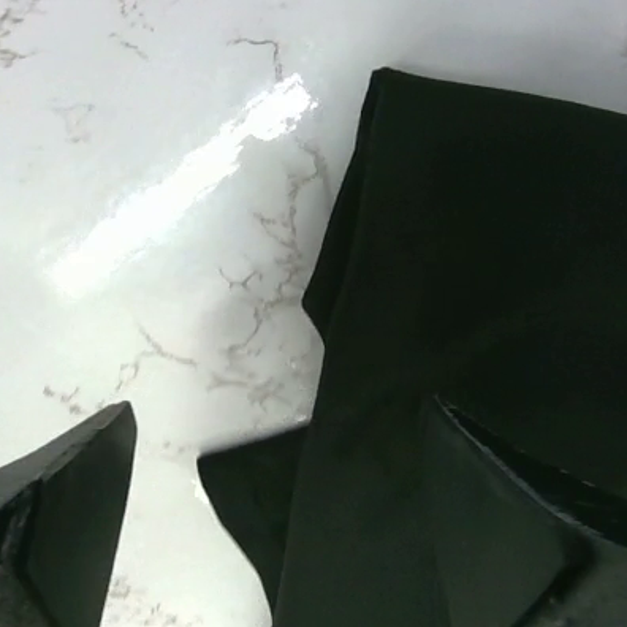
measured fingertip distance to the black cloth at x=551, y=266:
8 centimetres.
